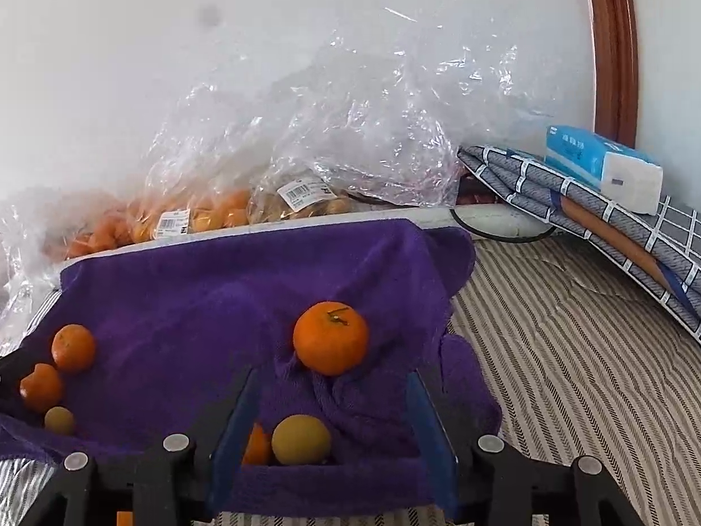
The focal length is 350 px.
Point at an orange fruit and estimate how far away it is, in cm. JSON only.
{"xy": [330, 335], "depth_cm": 18.6}
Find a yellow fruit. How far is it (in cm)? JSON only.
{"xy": [302, 440], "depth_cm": 14.7}
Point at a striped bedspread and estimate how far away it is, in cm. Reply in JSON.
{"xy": [586, 368], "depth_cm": 17.6}
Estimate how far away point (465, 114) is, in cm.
24.3
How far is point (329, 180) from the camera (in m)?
0.315
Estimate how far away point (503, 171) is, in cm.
28.4
